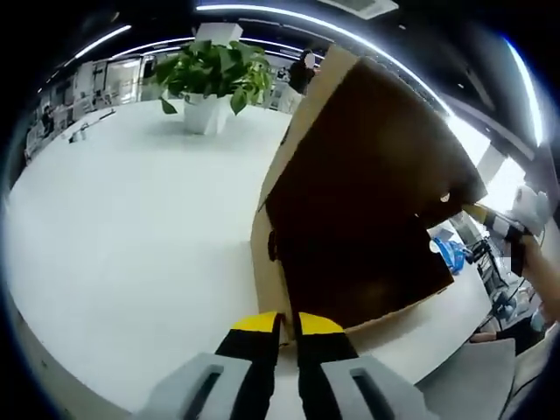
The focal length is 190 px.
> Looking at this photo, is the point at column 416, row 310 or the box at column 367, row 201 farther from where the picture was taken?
the point at column 416, row 310
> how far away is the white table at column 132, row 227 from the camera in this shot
approx. 197 millimeters
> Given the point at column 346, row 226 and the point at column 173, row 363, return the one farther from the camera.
the point at column 346, row 226
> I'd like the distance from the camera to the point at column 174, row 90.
approx. 313 millimeters
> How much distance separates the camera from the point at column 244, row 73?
approx. 345 millimeters
